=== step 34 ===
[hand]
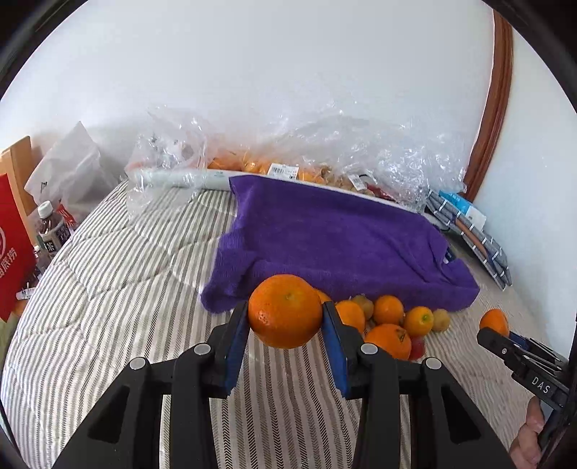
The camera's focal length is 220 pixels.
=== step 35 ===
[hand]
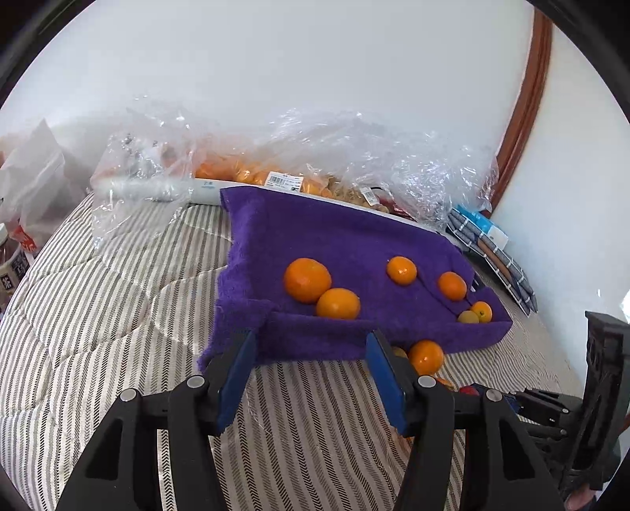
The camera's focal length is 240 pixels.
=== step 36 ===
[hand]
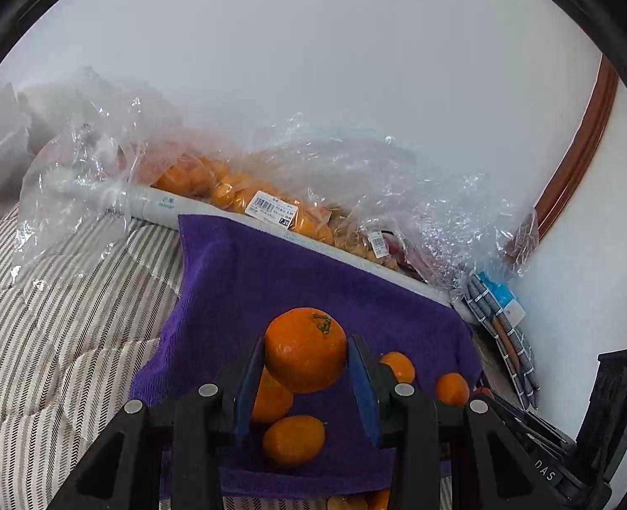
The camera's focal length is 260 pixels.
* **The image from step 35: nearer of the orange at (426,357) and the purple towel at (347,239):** the orange
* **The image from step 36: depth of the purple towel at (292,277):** 0.246 m
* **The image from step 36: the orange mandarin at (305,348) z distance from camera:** 0.104 m
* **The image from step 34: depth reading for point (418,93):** 0.394 m
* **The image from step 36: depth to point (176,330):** 0.126 m
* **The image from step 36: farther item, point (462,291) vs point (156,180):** point (462,291)
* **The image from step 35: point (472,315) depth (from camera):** 0.233 m
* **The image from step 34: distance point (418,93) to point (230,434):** 0.720 m
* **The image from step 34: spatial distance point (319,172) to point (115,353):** 0.442 m
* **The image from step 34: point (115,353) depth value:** 0.123 m
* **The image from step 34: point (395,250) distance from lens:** 0.307 m
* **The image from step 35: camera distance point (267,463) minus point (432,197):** -0.305 m
